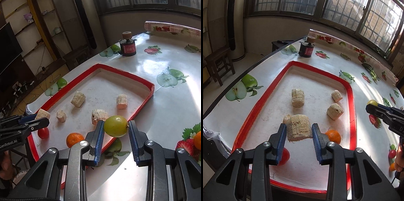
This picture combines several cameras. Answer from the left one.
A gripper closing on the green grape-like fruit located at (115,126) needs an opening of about 26 mm.
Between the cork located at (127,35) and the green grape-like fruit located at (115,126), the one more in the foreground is the green grape-like fruit.
